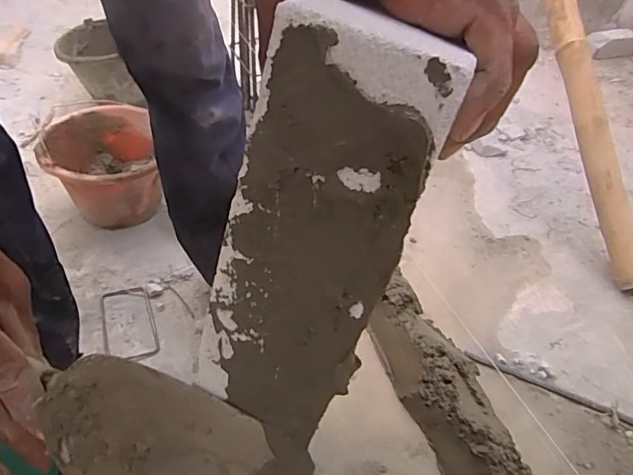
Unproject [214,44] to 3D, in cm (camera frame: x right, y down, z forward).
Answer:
(-11.2, -21.2, 55.3)

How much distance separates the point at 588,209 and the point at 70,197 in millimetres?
1113

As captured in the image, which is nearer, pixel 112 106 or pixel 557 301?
pixel 557 301

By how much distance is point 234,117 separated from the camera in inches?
24.25

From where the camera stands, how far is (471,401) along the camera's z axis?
0.694 metres

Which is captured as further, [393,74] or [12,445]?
[12,445]

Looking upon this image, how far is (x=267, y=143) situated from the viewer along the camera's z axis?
0.203m

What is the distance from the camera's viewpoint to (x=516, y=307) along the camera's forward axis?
35.80 inches

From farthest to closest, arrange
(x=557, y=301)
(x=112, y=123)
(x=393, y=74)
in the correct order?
(x=112, y=123)
(x=557, y=301)
(x=393, y=74)

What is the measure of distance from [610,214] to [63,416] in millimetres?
977

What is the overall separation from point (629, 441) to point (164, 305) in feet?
2.459

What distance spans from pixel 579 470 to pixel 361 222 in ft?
2.238

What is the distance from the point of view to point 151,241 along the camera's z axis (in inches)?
37.26

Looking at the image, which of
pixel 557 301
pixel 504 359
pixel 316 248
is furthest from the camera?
pixel 557 301

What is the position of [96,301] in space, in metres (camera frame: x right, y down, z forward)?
(-0.378, 0.109, 0.852)

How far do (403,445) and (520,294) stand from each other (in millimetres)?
394

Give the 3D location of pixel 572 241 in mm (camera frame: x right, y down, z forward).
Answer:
(538, 8, 1056)

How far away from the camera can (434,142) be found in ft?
0.606

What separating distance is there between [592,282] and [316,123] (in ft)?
3.171

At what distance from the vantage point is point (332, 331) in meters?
0.235

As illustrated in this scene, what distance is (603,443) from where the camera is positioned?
721 millimetres

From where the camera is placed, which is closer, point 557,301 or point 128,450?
point 128,450

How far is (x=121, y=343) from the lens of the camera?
31.38 inches
